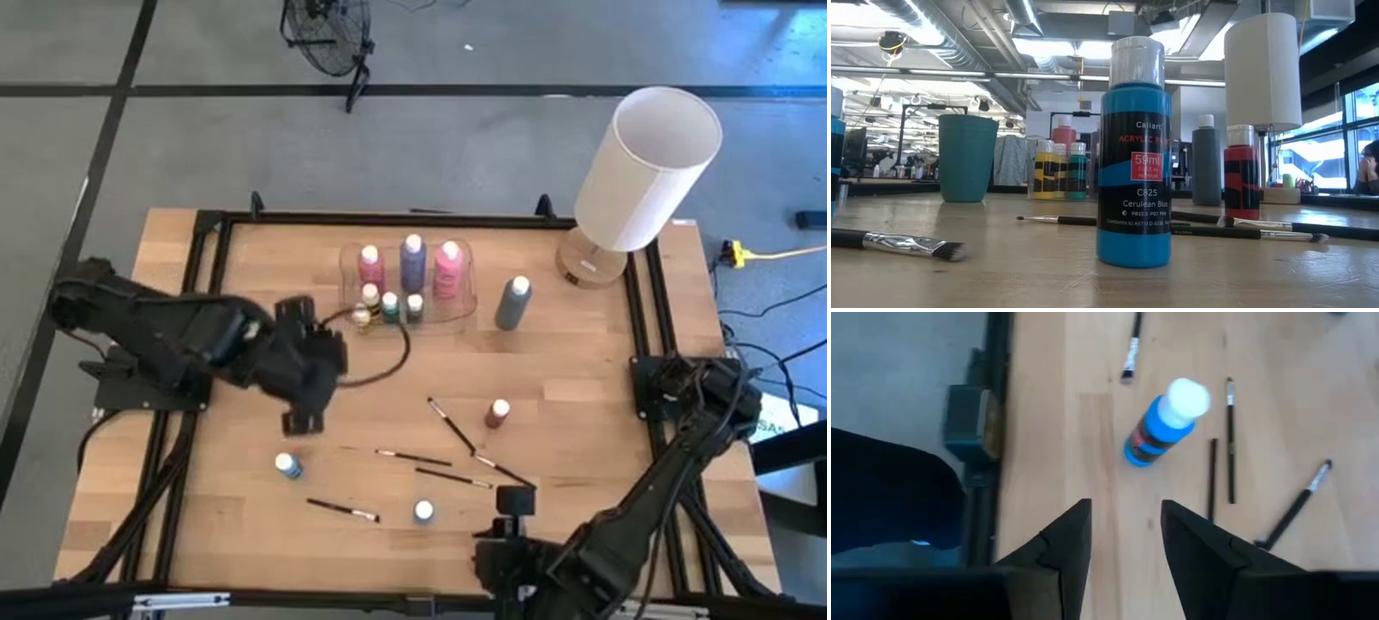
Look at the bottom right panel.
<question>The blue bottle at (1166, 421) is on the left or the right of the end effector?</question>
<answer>My answer: right.</answer>
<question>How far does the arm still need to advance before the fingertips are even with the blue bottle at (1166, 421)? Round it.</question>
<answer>The blue bottle at (1166, 421): 3 in.</answer>
